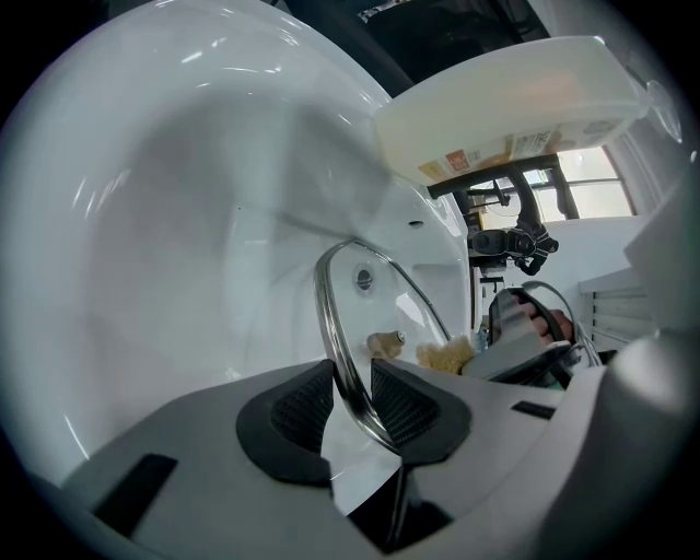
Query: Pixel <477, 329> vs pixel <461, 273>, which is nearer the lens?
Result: pixel <461, 273>
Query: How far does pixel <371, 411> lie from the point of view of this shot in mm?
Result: 83 mm
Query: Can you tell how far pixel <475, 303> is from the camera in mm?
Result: 875 mm
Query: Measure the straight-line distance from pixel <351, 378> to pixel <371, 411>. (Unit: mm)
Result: 24 mm
